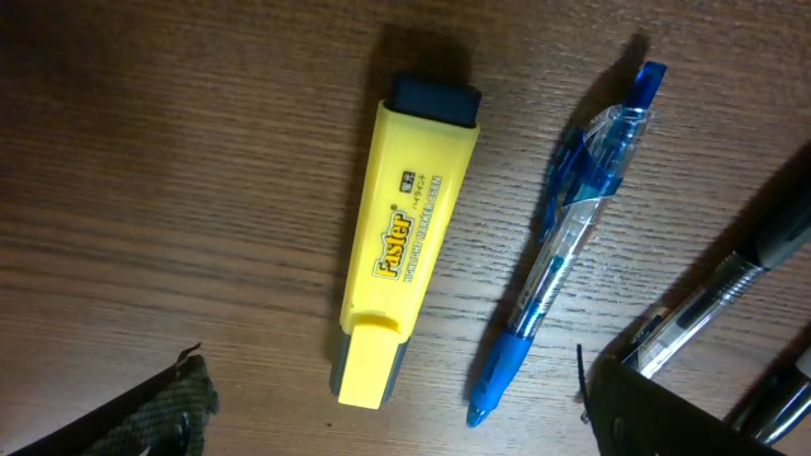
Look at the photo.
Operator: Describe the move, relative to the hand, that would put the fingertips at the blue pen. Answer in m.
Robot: right by 0.047m, up by 0.012m and forward by 0.038m
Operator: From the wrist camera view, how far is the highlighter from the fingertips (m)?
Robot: approx. 0.039m
